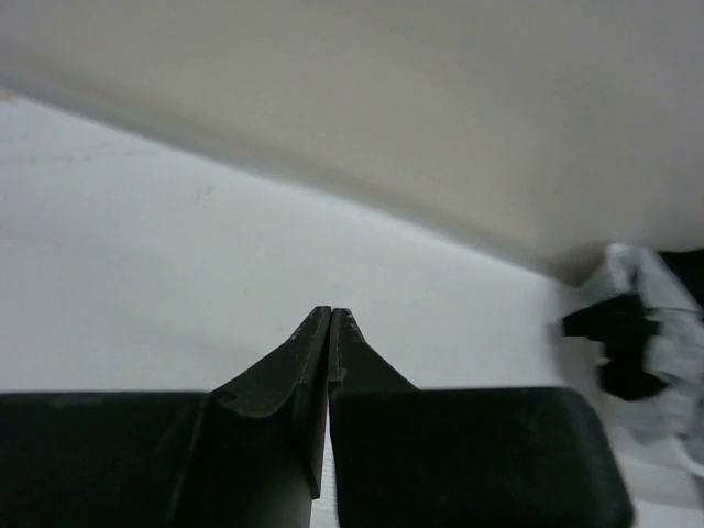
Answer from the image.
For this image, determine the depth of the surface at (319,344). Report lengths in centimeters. 10.5 centimeters
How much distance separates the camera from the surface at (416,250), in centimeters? 64.1 centimeters
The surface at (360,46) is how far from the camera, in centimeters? 45.0 centimeters
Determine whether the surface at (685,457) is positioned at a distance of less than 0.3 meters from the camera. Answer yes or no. no
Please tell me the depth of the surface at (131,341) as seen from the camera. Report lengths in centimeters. 41.6 centimeters
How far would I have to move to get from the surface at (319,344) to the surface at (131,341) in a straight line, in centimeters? 37.3 centimeters
